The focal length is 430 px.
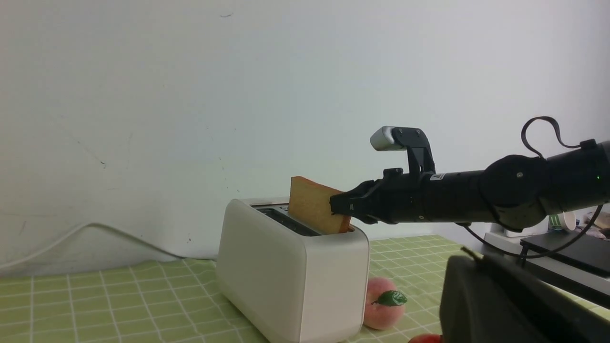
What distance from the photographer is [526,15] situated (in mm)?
1152

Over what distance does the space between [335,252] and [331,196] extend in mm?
84

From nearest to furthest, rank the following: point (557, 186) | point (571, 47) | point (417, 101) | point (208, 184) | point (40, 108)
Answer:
point (557, 186), point (40, 108), point (208, 184), point (417, 101), point (571, 47)

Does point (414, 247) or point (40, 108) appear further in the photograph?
point (414, 247)

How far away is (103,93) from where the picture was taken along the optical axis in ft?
2.273

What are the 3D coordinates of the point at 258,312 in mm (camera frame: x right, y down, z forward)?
(-66, 181, 574)

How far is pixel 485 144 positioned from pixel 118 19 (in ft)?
3.124

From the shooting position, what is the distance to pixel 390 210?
1.629 ft

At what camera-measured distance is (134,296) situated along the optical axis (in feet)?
2.119

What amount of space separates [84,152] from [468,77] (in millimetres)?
894

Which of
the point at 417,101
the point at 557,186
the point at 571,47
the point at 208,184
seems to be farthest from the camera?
the point at 571,47

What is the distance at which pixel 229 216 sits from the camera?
634 mm

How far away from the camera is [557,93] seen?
129.5 centimetres

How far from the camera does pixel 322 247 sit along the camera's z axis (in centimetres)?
52.4

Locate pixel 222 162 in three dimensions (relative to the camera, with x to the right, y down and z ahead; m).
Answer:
(-0.164, -0.028, 0.823)

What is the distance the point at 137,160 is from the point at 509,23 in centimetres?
98.0

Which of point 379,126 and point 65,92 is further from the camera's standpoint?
point 379,126

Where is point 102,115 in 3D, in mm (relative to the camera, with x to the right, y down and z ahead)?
(-332, -100, 700)

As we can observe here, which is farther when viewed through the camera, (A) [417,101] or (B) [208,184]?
(A) [417,101]

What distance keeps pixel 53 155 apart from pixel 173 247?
25.8 cm

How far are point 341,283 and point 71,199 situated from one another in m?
0.466

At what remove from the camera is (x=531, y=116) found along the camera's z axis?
1.265 meters

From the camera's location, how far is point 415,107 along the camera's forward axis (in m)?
1.037
